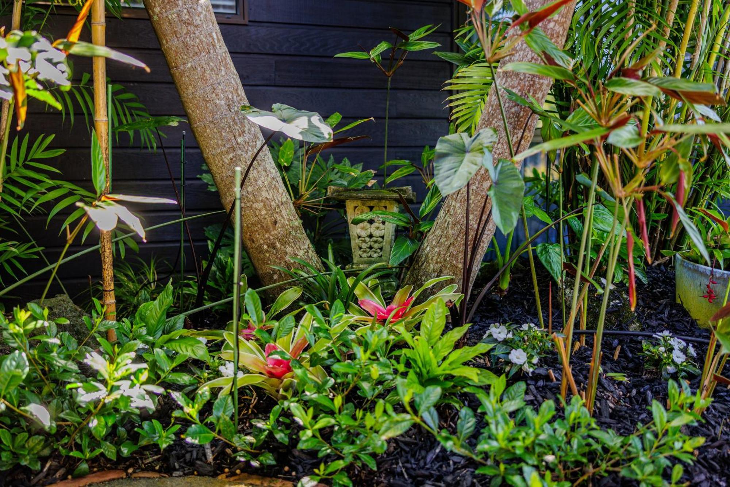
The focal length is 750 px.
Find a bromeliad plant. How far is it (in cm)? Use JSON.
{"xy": [398, 302], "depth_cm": 277.0}
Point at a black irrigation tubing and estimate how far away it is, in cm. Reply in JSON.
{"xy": [637, 334], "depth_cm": 264.5}
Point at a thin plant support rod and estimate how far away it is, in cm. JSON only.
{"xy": [237, 294], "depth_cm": 203.1}
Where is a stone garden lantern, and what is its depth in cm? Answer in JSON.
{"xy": [375, 227], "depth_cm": 335.3}
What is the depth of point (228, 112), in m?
2.914
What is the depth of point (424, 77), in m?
4.607
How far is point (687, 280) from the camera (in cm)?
314.7
